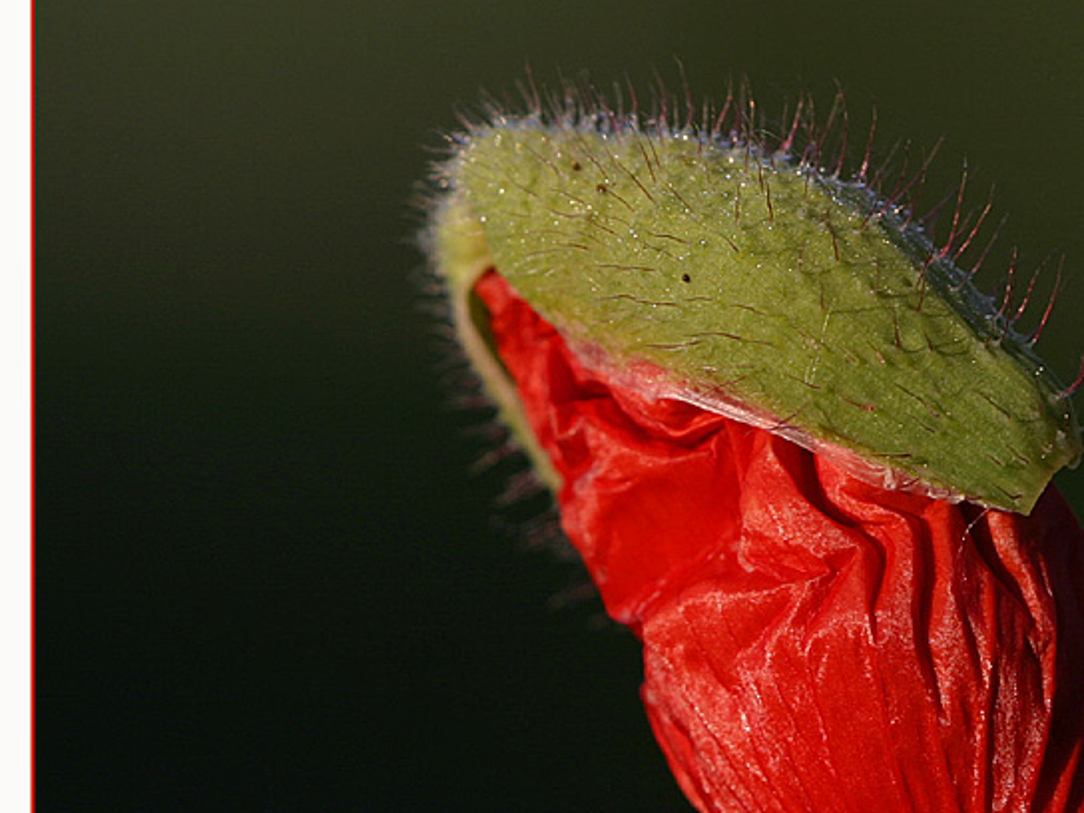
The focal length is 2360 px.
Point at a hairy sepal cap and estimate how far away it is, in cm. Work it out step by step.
Pixel: (754, 303)
Endpoints: (449, 172), (1077, 441)
Apparent size = √((1077 − 449)² + (441 − 172)²) = 683 px
Real size ≈ 2.0 cm
Distance = focal length × real size / apparent size = 2360 × 2.0 / 683 = 6.9 cm
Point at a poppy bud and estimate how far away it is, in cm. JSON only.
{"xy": [851, 662], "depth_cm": 6.8}
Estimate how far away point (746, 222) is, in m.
0.07
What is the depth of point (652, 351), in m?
0.07
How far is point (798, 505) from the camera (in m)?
0.07
